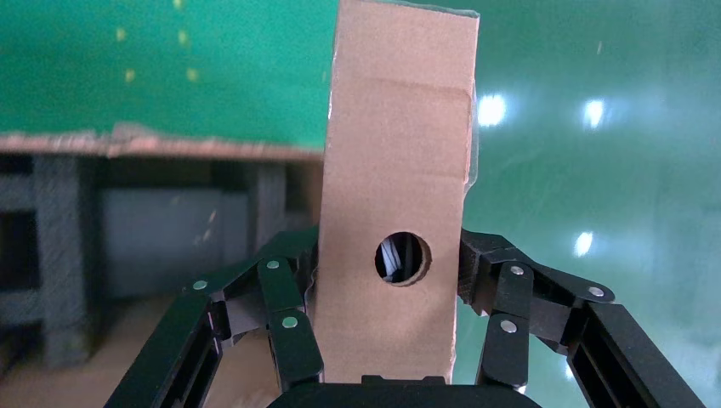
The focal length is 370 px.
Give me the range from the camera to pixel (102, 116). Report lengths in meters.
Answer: Approximately 0.489 meters.
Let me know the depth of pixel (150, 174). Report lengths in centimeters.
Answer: Approximately 55.8 centimeters.
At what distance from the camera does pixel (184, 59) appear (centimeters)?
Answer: Approximately 51.8 centimeters.
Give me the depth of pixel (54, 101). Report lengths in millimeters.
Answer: Approximately 467 millimeters.
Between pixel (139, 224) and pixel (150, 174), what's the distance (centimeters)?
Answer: Approximately 7.8 centimeters.
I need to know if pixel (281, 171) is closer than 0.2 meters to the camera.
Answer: No.
